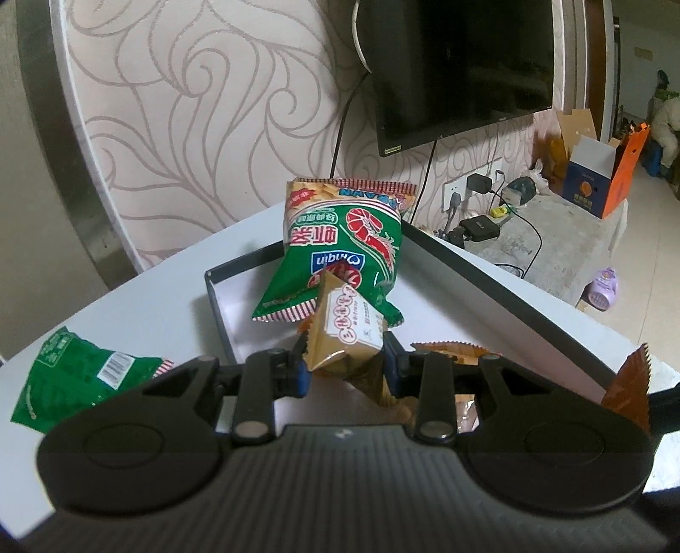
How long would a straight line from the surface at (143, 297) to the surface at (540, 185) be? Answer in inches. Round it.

52

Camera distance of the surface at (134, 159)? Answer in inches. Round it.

14

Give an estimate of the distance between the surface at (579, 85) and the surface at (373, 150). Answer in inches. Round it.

57

